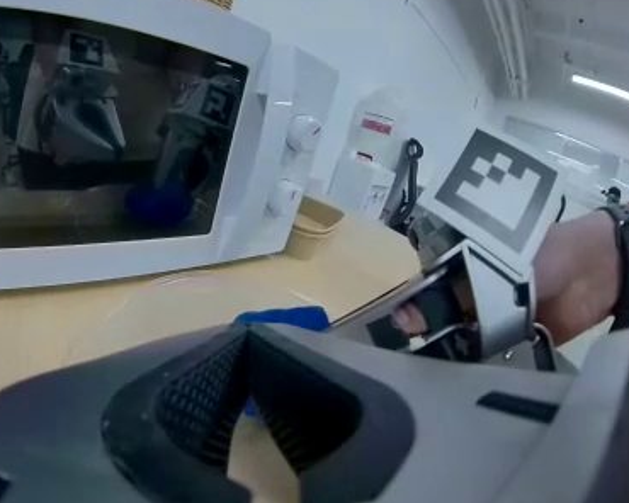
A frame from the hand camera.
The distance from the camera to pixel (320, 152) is 156.7 centimetres.
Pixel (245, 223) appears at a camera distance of 25.4 centimetres.
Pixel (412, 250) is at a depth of 61.2 centimetres.
